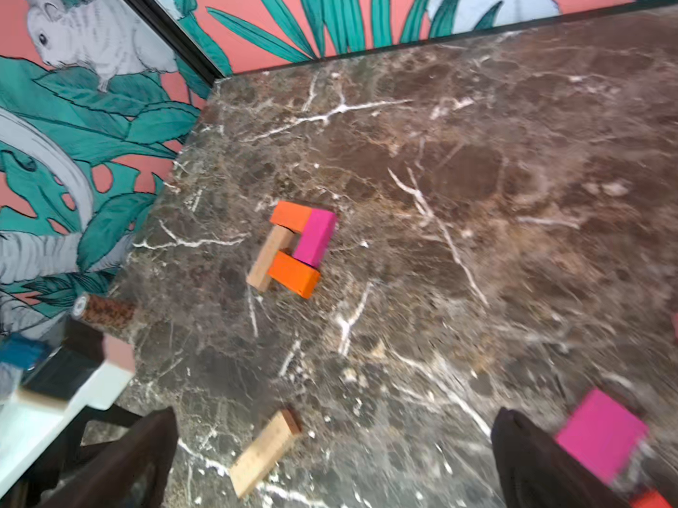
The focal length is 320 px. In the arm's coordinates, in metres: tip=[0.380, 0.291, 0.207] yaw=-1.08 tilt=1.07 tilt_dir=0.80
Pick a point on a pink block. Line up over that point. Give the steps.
Pink block: at (600, 435)
Where the gripper would land: (458, 435)
Gap right in the picture ~ 0.084 m
Gap up in the picture ~ 0.000 m
Picture right, in the arm's axes = (cos(yaw), sin(yaw)) = (cos(-1.08), sin(-1.08)) = (0.471, -0.882)
Picture up, in the arm's axes = (-sin(yaw), cos(yaw)) = (0.882, 0.471)
Move = gap right * picture right + gap up * picture up = 0.084 * (0.471, -0.882) + 0.000 * (0.882, 0.471) = (0.040, -0.074) m
Target = tip + move = (0.380, 0.291) + (0.040, -0.074) = (0.420, 0.217) m
Length of the move = sqrt(0.040**2 + (-0.074)**2) = 0.084 m
Lined up before the move (within 0.02 m)? 0.084 >= 0.02, so no
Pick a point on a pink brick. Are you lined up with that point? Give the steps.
Pink brick: at (321, 225)
Where the gripper would land: (458, 435)
Gap right in the picture ~ -0.109 m
Gap up in the picture ~ 0.191 m
Picture right, in the arm's axes = (cos(yaw), sin(yaw)) = (cos(-1.08), sin(-1.08)) = (0.471, -0.882)
Picture up, in the arm's axes = (-sin(yaw), cos(yaw)) = (0.882, 0.471)
Move = gap right * picture right + gap up * picture up = -0.109 * (0.471, -0.882) + 0.191 * (0.882, 0.471) = (0.117, 0.186) m
Target = tip + move = (0.380, 0.291) + (0.117, 0.186) = (0.497, 0.477) m
Length of the move = sqrt(0.117**2 + 0.186**2) = 0.220 m
Lined up (within 0.02 m)? 0.220 >= 0.02, so no
